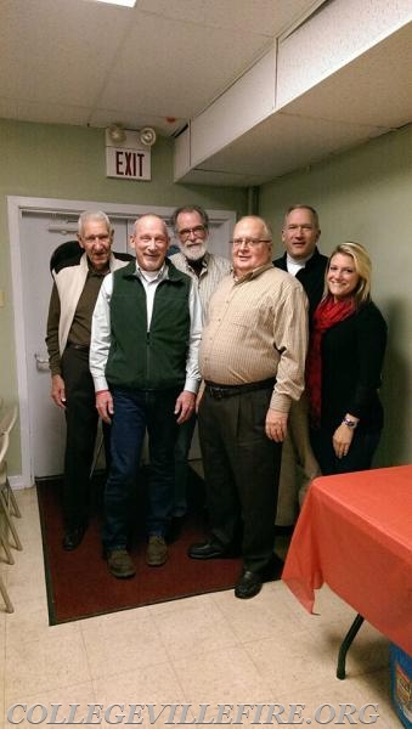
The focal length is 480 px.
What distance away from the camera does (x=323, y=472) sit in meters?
2.26

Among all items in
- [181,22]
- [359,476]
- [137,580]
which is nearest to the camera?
[359,476]

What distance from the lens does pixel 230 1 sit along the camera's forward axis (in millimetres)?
1745

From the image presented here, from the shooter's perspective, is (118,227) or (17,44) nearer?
(17,44)

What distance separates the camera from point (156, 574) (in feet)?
7.41

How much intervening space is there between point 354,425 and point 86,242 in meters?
1.46

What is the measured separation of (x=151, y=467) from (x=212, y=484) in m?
0.31

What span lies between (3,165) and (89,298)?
1.21 metres

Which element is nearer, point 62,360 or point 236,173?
point 62,360

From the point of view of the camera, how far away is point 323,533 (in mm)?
1458

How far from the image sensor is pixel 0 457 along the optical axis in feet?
6.37

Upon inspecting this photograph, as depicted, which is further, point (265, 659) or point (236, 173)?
point (236, 173)

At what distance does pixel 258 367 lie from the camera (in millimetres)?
1982

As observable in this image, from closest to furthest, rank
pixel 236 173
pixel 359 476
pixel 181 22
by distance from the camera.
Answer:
pixel 359 476, pixel 181 22, pixel 236 173

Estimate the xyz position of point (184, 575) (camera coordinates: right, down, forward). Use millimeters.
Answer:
(-102, 981, 2254)

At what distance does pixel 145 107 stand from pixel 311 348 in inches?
66.4

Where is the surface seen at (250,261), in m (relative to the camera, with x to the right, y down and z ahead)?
(0.19, -0.43, 2.03)

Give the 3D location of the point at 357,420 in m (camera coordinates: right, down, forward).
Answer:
(0.62, 0.23, 1.99)

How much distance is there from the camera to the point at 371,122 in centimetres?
214

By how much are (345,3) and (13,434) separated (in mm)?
2854

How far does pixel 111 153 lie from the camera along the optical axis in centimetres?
308

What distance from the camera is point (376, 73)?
1692 mm

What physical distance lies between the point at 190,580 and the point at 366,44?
7.23ft
